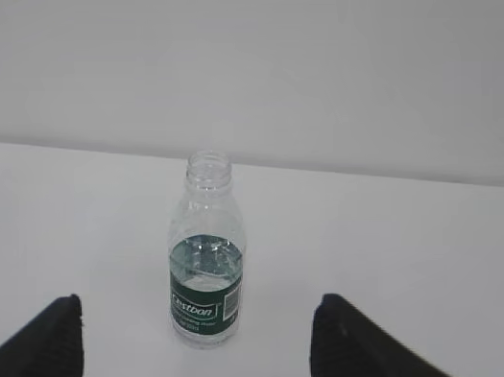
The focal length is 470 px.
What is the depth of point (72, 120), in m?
0.627
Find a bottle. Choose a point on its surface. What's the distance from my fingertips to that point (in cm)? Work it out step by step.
Where the fingertips would meet: pixel (194, 311), depth ≈ 12.1 cm
Bottle: pixel (206, 230), depth ≈ 32.4 cm
Ahead = object depth - fingertip depth = 32.4 - 12.1 = 20.3 cm
Right of the fingertips ≈ 0.7 cm
Down from the fingertips ≈ -1.3 cm
Distance = sqrt(ahead^2 + right^2 + down^2) = sqrt(20.3^2 + 0.7^2 + (-1.3)^2) = 20.4 cm
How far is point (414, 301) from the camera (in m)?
0.434
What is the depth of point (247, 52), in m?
0.530
